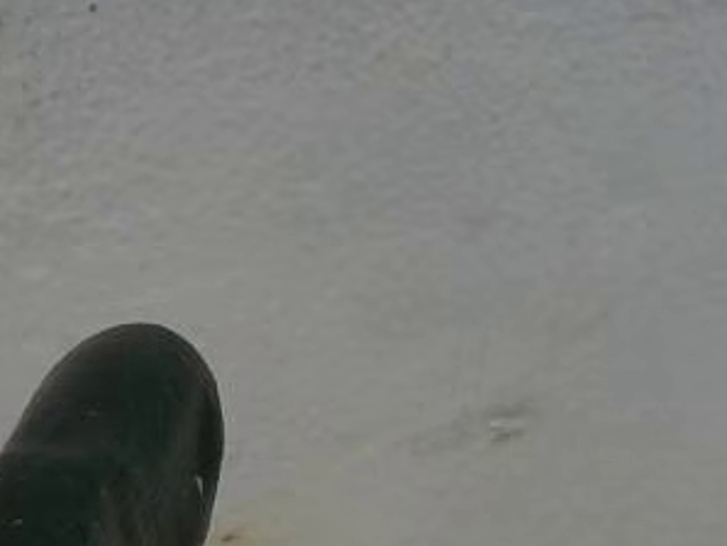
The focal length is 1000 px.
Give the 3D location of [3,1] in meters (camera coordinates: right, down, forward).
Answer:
(-0.065, -0.049, 0.192)

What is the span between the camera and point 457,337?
0.250m

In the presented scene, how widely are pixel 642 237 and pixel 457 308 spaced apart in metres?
0.049

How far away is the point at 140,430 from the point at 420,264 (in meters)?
0.155

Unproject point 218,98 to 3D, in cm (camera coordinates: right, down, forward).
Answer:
(-2.9, -3.5, 20.7)

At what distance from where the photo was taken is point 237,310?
236 millimetres

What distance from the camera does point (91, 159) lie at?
0.691 ft

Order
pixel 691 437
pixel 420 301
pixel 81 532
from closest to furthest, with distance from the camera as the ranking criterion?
1. pixel 81 532
2. pixel 420 301
3. pixel 691 437

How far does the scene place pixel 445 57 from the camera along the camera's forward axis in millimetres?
209

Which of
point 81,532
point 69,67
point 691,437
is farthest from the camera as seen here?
point 691,437

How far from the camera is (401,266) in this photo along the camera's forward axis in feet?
0.773

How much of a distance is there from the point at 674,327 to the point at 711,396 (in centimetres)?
3.1

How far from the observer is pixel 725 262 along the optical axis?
0.248m

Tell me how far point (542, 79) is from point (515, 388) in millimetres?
87

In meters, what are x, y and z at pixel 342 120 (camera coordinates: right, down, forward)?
(-0.004, -0.032, 0.213)

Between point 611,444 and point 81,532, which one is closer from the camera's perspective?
point 81,532

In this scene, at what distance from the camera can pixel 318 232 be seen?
228mm

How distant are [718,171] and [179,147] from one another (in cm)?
12.5

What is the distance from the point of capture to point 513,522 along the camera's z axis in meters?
0.292

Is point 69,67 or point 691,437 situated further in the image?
point 691,437

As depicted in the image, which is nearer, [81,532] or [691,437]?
[81,532]

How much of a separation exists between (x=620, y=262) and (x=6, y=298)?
0.144 metres

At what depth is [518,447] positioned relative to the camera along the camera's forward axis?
275mm
